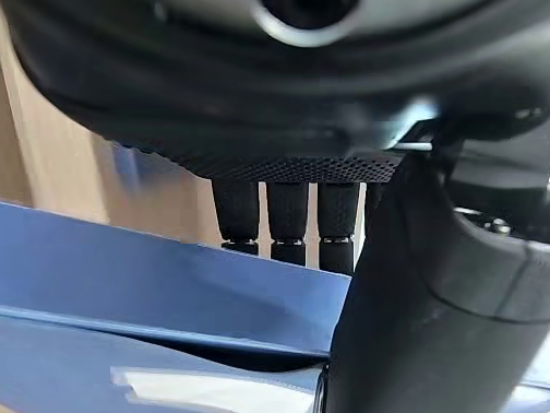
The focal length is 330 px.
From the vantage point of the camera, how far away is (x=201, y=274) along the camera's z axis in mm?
115

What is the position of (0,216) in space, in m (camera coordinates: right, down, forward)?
(-0.091, 0.004, 0.123)

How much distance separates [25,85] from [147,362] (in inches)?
17.81

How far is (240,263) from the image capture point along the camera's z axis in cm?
12.2

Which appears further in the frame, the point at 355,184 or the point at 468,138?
the point at 355,184

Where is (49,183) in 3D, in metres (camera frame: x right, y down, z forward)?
(-0.295, -0.028, 0.488)

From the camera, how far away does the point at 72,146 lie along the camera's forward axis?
0.512 m

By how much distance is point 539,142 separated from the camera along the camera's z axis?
5.1 cm

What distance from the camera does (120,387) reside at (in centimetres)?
11.9

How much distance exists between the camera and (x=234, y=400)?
11.3 centimetres

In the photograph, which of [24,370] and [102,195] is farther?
[102,195]

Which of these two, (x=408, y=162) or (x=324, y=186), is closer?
(x=408, y=162)

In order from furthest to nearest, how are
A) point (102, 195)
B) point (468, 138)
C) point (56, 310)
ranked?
point (102, 195) → point (56, 310) → point (468, 138)

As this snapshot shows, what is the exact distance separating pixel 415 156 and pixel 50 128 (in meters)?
0.524

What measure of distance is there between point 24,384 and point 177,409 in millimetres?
54

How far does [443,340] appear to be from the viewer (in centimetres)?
5.7

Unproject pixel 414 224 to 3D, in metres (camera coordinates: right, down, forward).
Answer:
(0.025, 0.003, 0.058)

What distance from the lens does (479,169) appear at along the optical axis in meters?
0.055

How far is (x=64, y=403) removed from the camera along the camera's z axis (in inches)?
5.20

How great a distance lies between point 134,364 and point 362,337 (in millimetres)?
77

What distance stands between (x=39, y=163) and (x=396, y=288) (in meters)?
0.522

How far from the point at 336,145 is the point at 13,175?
1.663ft

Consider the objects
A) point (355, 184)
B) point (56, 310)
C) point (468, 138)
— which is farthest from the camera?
point (355, 184)
